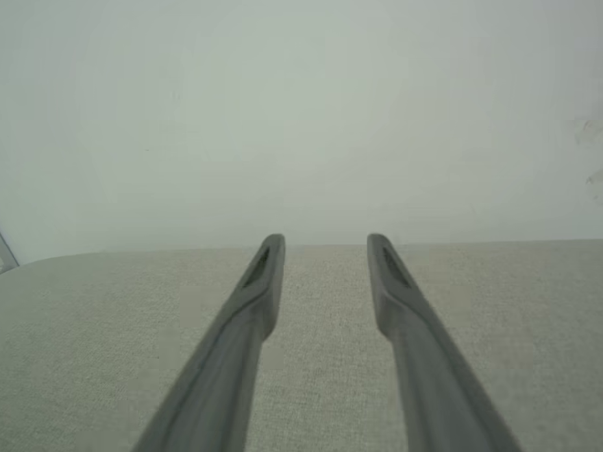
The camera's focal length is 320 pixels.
Query: Which object lies further away from the lens, point (129,113) or point (594,255)? Tell me briefly.
Result: I'd go with point (129,113).
Query: Estimate the distance that separates point (313,342) and point (387,408). Tell me briefly.
Result: Somewhere around 0.088 m.
Query: Let me know the depth of point (284,103). Tell me briefly.
Result: Roughly 0.578 m.
Query: Measure how far point (284,103) and point (6,16) are from each other. Tell me briefly.
Result: 0.617 m
Query: Point (313,342) is how far from the camera? Tell me briefly.
Result: The depth is 0.286 m.
Query: Pick the nearer of point (6,16) and point (387,408). Tell me briefly.
Result: It looks like point (387,408) is nearer.
Query: How far from the camera would you say point (590,76) is? Tell me briefly.
Result: Maybe 0.439 m.
Query: Give me the direct distance from point (590,76) to point (129,113). Tell me briefly.
Result: ~0.827 m
